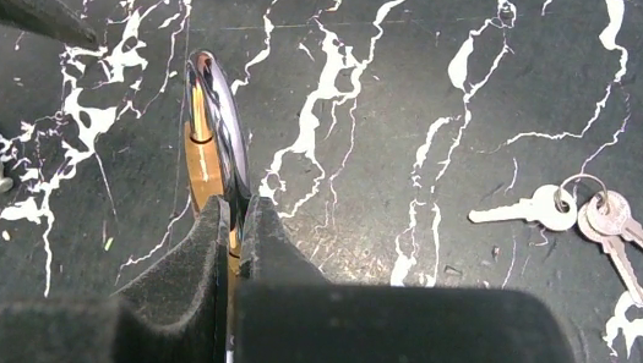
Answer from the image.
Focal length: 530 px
In this photo, does point column 81, row 3 lie less than 55 centimeters from the point the shot was taken from?
Yes.

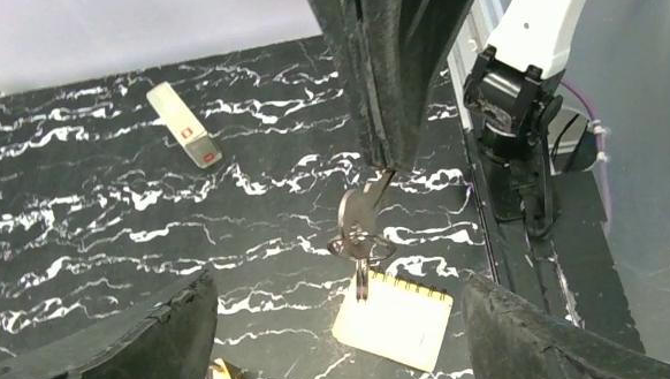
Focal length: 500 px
In this photo, does point column 518, row 139 lie less than 30 centimeters from the point the shot was taken from?
No.

